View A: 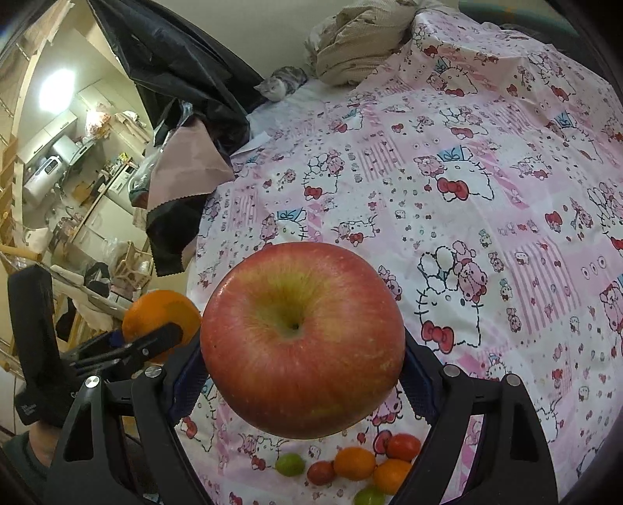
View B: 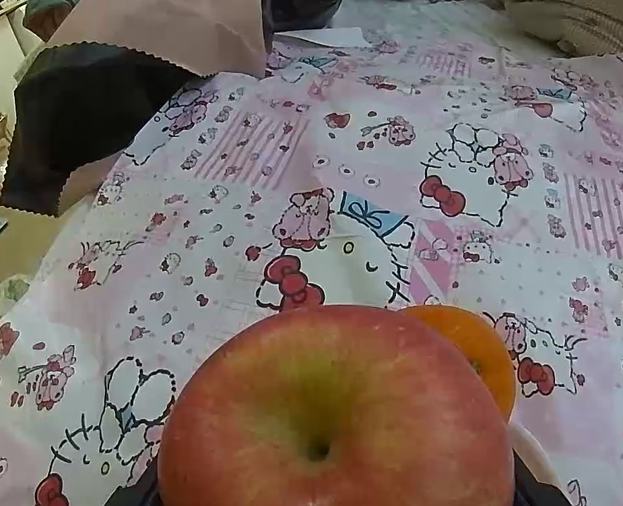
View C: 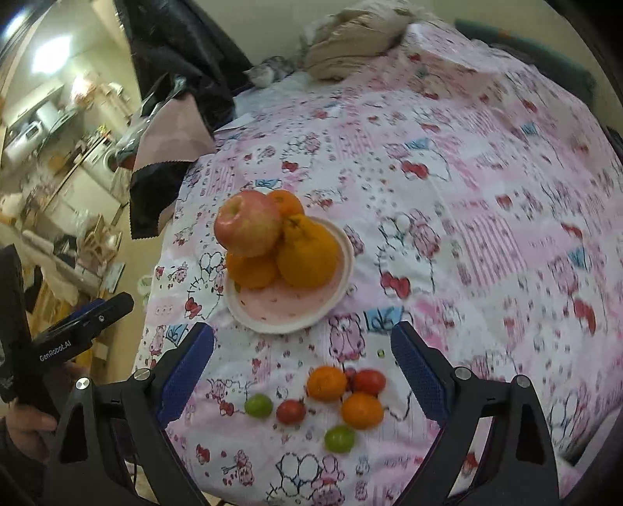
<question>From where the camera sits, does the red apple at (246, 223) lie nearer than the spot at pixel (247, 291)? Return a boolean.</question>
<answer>true</answer>
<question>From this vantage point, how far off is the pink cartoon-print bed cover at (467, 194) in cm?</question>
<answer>30.0 centimeters</answer>
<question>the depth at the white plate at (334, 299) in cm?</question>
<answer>29.1 centimeters</answer>
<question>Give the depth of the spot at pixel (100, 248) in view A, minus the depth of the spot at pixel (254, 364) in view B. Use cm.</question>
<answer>170.7 centimeters</answer>
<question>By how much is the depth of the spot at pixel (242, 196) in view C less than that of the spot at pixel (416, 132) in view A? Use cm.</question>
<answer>12.0 centimeters</answer>
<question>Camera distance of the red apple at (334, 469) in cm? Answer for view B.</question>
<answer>6.7 centimeters</answer>
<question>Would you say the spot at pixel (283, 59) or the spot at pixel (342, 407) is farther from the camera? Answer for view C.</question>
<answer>the spot at pixel (283, 59)</answer>
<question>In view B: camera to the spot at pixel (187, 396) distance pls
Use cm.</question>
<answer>8.7 centimeters</answer>
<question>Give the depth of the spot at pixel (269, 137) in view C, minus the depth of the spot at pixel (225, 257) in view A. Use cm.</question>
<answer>10.7 centimeters</answer>
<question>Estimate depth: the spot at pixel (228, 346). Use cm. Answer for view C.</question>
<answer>32.0 centimeters</answer>
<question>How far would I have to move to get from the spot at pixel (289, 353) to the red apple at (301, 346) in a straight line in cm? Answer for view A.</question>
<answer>0.5 centimeters</answer>
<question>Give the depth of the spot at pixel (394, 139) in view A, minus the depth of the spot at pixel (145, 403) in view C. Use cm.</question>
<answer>36.0 centimeters</answer>
